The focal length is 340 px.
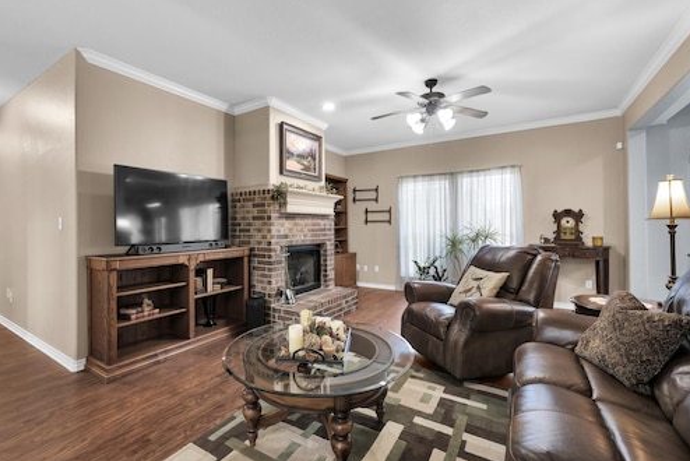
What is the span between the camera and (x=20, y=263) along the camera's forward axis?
127 inches

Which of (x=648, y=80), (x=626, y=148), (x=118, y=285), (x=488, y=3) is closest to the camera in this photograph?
(x=488, y=3)

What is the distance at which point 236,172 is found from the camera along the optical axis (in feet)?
13.2

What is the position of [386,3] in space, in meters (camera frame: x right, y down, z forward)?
(0.25, -1.49, 2.26)

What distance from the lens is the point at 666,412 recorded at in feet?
4.77

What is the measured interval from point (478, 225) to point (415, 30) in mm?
3547

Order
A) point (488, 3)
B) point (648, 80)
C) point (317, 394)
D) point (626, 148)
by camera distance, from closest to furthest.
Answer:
point (317, 394) < point (488, 3) < point (648, 80) < point (626, 148)

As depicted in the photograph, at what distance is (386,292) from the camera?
5891mm

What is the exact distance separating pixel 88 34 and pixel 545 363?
3635 mm

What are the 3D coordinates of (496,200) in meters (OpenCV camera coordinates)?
(2.22, -0.45, 5.36)

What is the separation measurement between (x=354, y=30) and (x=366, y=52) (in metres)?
0.36

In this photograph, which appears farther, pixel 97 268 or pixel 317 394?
pixel 97 268

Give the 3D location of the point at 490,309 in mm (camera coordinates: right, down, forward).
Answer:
(992, 548, 2495)

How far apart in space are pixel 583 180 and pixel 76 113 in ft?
19.2

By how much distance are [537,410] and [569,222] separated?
4.31 meters

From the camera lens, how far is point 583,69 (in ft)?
11.4

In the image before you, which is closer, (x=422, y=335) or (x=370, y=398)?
(x=370, y=398)

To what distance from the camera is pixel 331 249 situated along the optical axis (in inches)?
193

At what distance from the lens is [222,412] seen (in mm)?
2059

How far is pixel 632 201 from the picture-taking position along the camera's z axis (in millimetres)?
4494

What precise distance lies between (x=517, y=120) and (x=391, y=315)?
129 inches

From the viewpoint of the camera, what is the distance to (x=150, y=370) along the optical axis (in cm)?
262

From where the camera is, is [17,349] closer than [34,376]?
No
